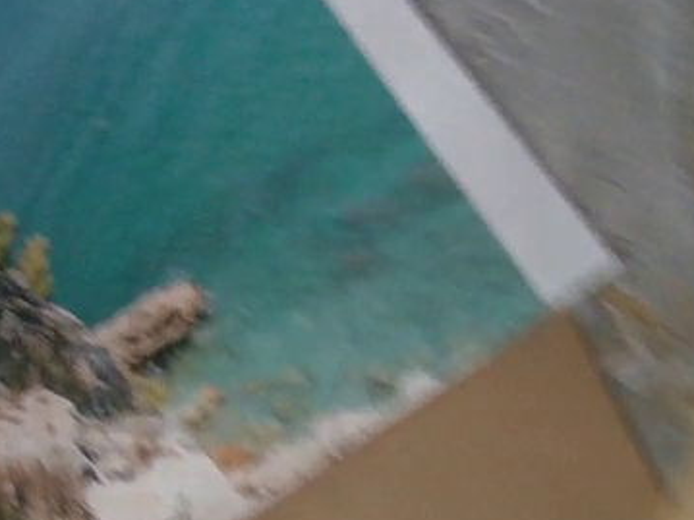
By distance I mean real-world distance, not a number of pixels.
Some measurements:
**Please compute the straight-line distance between point x=596, y=173 and point x=652, y=35. Roughly is fine.**
About 0.03 metres

**Point x=596, y=173 nearer to the lens than point x=173, y=18? (Y/N)**
Y

**How far is point x=153, y=441 from where the picture was taken? Roughly is fine.**
About 0.21 metres

**what is distance of point x=290, y=74 to the camera
Roughly is fine.**
About 0.21 metres

**What's the camera depth reading for point x=43, y=399? Roughly is fine.**
About 0.24 metres

**Camera-to-point x=74, y=383 range? Roughly is fine.**
About 0.24 metres

**If I drew a straight line from point x=173, y=18 to point x=74, y=383, how long would it be? Roughly is fine.**
About 0.12 metres

